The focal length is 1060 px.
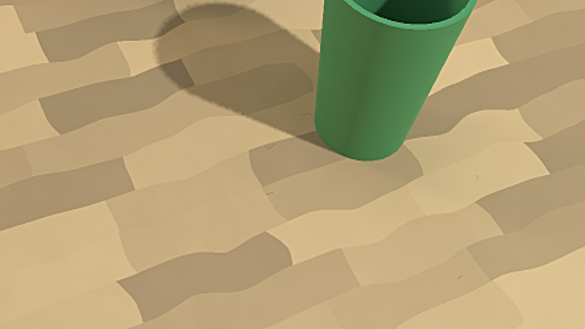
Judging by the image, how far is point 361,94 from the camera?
0.472 m

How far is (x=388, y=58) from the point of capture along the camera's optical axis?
44.7 centimetres

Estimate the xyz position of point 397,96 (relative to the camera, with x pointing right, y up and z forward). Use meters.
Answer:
(0.047, 0.030, 0.471)

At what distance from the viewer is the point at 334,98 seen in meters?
0.487

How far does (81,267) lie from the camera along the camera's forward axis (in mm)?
456

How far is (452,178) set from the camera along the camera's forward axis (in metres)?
0.516

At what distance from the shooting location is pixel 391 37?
43.6 cm

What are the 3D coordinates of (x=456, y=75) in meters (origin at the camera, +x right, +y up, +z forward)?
(0.087, 0.047, 0.560)

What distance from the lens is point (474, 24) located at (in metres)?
0.587

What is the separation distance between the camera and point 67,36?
1.767 ft

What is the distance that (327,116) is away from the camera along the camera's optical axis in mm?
501
